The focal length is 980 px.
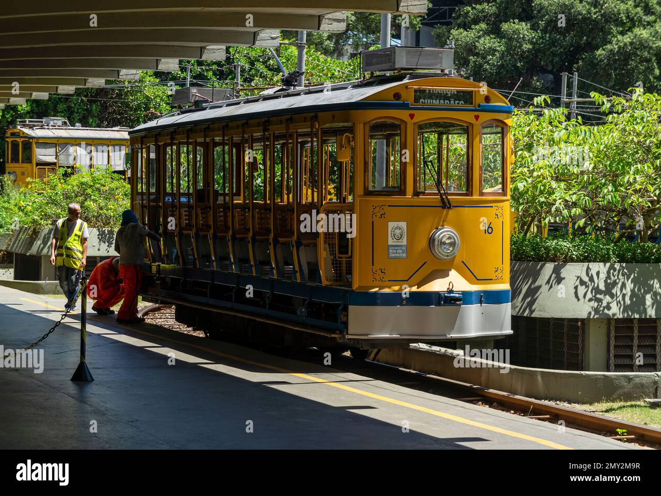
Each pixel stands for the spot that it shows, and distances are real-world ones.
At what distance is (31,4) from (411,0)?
14.8 feet

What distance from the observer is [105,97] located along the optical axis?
4663cm

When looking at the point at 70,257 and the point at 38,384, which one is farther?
the point at 70,257

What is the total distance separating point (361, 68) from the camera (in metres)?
13.0

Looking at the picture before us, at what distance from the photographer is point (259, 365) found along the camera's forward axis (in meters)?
13.0

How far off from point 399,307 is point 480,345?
132 cm

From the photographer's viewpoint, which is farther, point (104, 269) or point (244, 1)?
point (104, 269)

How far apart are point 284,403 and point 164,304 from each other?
7.68m

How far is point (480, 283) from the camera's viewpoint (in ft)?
39.4

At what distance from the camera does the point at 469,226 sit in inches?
474

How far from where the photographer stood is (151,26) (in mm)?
13158

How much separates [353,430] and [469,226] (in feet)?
12.4

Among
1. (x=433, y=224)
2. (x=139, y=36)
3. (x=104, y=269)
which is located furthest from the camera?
(x=104, y=269)

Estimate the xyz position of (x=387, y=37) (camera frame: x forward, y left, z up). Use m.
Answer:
(18.41, -1.07, 3.96)

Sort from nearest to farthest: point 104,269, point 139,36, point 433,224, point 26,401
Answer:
point 26,401 < point 433,224 < point 139,36 < point 104,269

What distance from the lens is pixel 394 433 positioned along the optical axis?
30.0ft

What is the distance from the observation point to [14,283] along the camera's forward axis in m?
23.0

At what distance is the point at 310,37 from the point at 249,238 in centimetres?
3864

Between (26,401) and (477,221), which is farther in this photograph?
(477,221)

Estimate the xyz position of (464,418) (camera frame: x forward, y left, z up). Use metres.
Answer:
(10.02, -1.37, -1.75)

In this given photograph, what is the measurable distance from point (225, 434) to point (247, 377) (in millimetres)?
3166

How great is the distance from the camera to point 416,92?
12.1 metres

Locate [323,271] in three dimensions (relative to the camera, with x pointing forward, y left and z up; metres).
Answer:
(12.05, 0.09, -0.29)
